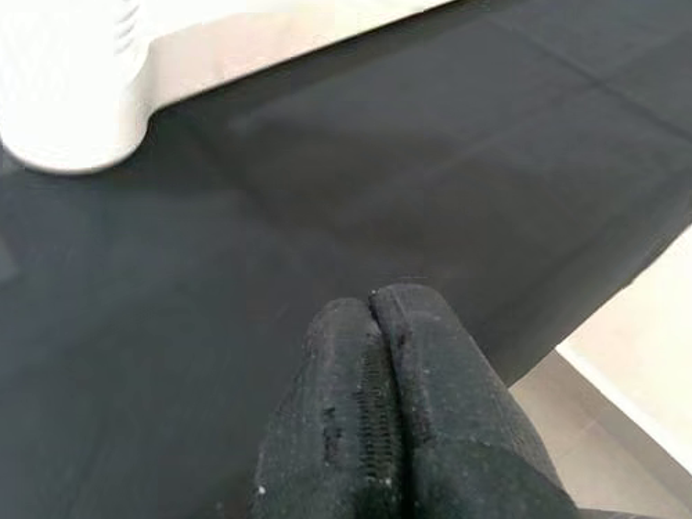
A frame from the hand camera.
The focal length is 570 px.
What's the camera depth reading for the spot at pixel (33, 180)?
Answer: About 7.5 in.
Estimate depth: the spot at pixel (667, 461).
Answer: About 40.6 in.
Roughly how much farther back than the spot at pixel (80, 418) is the spot at pixel (338, 116)?
Answer: About 4.3 in.
How far would I have to move to get from the spot at pixel (33, 180) to the spot at pixel (667, 461) in a straight line?
Answer: About 45.6 in.
What depth would a depth sensor at the camera report for the spot at pixel (453, 75)?
Answer: About 11.7 in.
From the camera's point of view, is the spot at pixel (60, 361) or the spot at pixel (75, 158) farther away?
Answer: The spot at pixel (75, 158).
Kindly provide the distance between the spot at pixel (60, 361) and the spot at pixel (75, 158).
Answer: About 2.9 in.
Find the distance between the spot at pixel (80, 418) and the spot at pixel (453, 75).
Answer: About 9.5 in.
